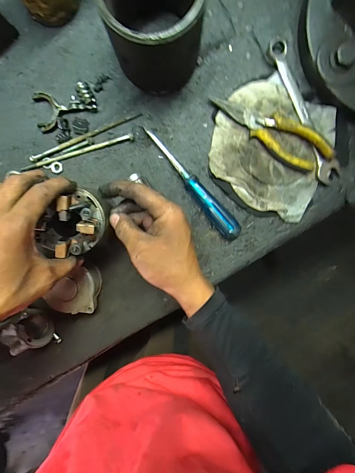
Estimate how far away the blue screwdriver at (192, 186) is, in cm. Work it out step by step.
Edges: (143, 130), (239, 234)
Real size across the line of sight ~ 20.1 cm
Apparent size = sqrt((239 - 143)**2 + (234 - 130)**2) = 142 px
Focal length ~ 280 px
Depth = focal length * real size / apparent size = 280 * 20.1 / 142 = 39.6 cm
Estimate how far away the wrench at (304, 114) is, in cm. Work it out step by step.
Edges: (276, 37), (331, 180)
Real size across the line of sight ~ 20.8 cm
Apparent size = sqrt((331 - 276)**2 + (180 - 37)**2) = 153 px
Depth = focal length * real size / apparent size = 280 * 20.8 / 153 = 38.1 cm
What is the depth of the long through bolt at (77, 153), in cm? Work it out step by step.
Edges: (21, 169), (134, 136)
Real size across the line of sight ~ 16.6 cm
Apparent size = sqrt((134 - 21)**2 + (169 - 136)**2) = 118 px
Depth = focal length * real size / apparent size = 280 * 16.6 / 118 = 39.4 cm
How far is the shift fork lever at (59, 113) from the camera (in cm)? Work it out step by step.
Edges: (32, 99), (94, 99)
Real size across the line of sight ~ 8.5 cm
Apparent size = 94 - 32 = 62 px
Depth = focal length * real size / apparent size = 280 * 8.5 / 62 = 38.4 cm
